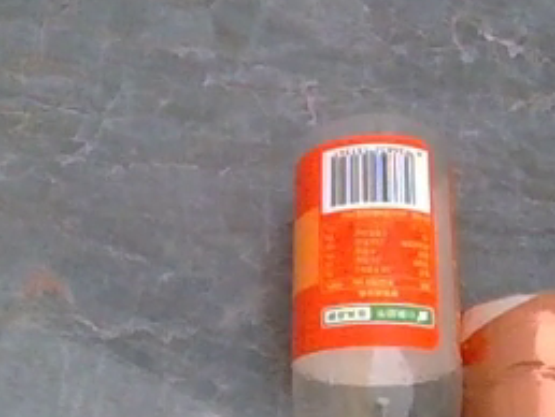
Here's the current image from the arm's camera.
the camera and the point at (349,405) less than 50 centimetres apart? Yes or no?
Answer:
Yes.
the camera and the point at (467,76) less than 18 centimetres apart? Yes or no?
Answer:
No.
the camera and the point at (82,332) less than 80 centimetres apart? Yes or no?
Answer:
Yes.
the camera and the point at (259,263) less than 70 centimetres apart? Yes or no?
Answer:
Yes.
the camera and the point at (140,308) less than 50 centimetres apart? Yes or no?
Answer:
Yes.
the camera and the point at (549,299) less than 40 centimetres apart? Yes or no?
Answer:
Yes.
